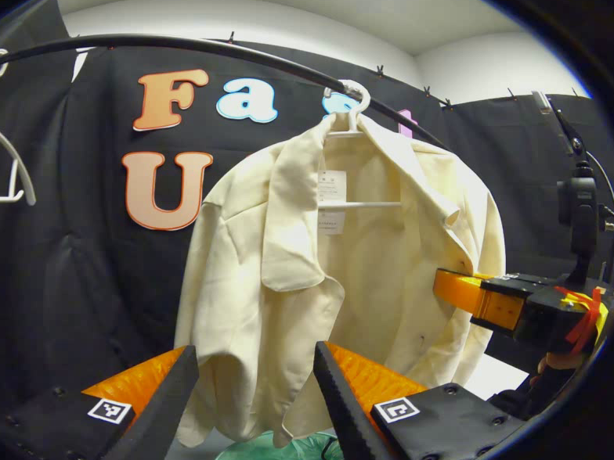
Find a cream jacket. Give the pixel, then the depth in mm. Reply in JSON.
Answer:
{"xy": [303, 263], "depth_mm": 262}

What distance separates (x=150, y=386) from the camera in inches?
2.87

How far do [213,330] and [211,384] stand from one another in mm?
180

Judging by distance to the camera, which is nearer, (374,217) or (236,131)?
(374,217)

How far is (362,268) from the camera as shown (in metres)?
0.309

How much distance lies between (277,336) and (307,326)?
0.137 ft

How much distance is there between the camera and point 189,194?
75.9cm

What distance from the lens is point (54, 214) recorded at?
0.500m

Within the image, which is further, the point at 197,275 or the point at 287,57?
the point at 287,57

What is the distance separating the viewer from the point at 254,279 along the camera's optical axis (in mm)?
255

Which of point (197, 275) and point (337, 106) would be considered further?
point (337, 106)

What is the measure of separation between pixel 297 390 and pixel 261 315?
0.158 metres

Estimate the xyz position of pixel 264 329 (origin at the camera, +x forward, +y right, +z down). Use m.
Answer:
(0.291, -0.049, 0.144)

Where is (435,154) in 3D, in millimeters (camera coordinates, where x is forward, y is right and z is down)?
(269, 163, -103)

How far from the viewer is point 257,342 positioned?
0.850 ft

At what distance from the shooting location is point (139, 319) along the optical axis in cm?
78.3

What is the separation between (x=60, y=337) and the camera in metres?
0.430

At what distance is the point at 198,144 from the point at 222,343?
2.492 feet

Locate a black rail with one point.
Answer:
(193, 44)
